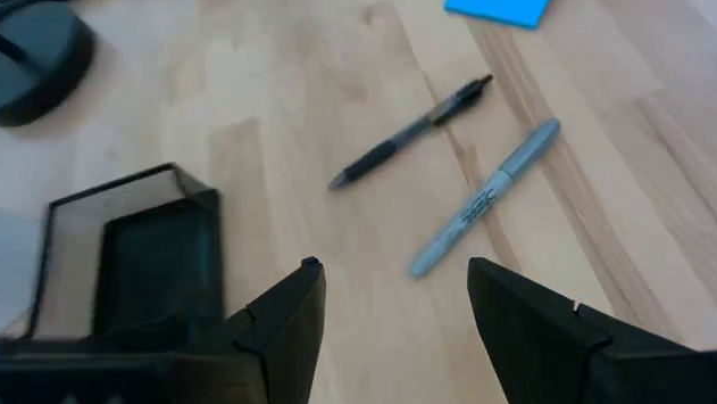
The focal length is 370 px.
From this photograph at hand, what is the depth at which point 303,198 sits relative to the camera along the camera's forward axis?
0.900ft

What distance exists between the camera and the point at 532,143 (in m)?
0.238

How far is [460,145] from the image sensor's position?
260mm

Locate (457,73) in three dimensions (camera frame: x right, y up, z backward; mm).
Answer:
(76, 99, -283)

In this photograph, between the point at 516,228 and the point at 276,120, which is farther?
the point at 276,120

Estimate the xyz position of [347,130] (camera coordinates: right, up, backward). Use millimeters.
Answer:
(-9, 56, -288)

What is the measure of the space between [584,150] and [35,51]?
0.530 m

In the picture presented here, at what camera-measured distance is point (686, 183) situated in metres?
0.214

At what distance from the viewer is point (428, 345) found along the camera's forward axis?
215mm

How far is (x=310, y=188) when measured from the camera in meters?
0.276

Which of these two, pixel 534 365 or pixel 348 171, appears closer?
pixel 534 365

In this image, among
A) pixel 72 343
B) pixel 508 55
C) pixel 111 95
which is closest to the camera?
pixel 72 343

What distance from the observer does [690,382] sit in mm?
41

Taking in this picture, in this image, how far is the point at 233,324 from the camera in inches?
2.62

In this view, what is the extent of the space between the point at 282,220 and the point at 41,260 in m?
0.162

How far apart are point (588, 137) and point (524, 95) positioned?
0.171 ft

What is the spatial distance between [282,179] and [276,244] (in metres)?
0.052

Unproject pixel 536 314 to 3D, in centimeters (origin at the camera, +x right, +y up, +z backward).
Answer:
(3.5, -2.2, -7.0)

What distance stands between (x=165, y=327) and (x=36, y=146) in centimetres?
27.8

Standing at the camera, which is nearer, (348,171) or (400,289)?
(400,289)

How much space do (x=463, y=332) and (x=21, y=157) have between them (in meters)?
0.453

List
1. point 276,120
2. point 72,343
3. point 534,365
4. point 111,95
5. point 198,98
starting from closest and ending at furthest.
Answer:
1. point 534,365
2. point 72,343
3. point 276,120
4. point 198,98
5. point 111,95

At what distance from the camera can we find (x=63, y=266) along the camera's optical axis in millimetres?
258
